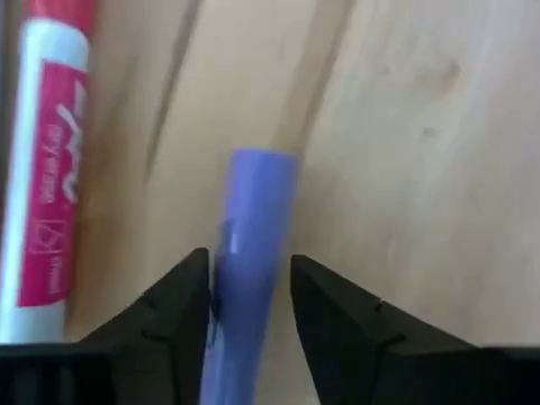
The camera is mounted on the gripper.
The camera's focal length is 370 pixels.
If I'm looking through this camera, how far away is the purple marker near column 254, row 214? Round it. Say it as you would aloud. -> Nine centimetres.
